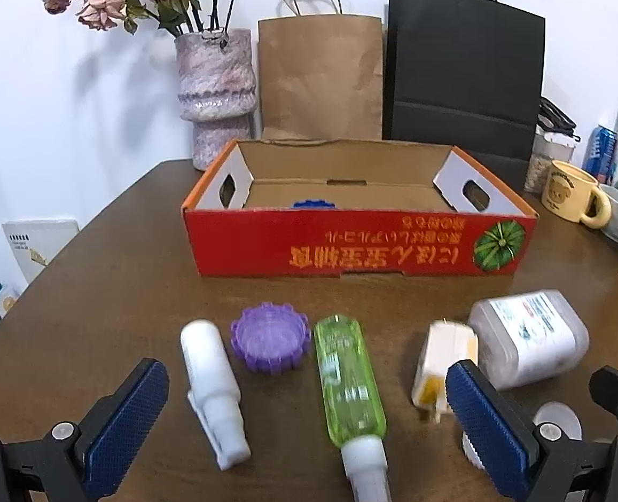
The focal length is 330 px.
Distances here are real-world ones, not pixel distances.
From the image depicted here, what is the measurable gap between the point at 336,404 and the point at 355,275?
0.15 metres

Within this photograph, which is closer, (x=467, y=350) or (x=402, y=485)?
(x=402, y=485)

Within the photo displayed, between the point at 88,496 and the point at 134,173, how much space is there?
28.96 inches

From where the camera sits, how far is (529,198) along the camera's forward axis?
478 millimetres

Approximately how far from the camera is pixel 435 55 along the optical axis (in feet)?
1.30

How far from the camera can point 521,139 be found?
0.44 meters

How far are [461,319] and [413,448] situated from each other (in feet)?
0.41

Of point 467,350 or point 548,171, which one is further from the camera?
point 548,171

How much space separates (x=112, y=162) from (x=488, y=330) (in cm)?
76.5

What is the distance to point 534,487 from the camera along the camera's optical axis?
0.137ft

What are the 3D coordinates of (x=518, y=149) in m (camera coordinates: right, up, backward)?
(0.347, 0.172, -0.446)

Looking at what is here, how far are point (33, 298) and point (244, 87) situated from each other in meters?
0.41

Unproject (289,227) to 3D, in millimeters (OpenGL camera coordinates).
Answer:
(-15, 19, -261)

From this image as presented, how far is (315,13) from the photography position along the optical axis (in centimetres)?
46.0

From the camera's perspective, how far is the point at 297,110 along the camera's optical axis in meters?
0.51

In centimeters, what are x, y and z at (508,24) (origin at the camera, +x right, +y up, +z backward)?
(30.3, 35.0, -34.2)

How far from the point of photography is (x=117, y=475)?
0.06 metres

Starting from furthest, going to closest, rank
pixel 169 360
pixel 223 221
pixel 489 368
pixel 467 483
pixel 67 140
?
pixel 67 140, pixel 223 221, pixel 169 360, pixel 489 368, pixel 467 483

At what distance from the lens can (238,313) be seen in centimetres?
25.5

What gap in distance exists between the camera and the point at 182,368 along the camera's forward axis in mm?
208

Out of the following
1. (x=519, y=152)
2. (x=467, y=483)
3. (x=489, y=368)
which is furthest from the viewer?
(x=519, y=152)

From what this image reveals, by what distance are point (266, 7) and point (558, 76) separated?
0.58m
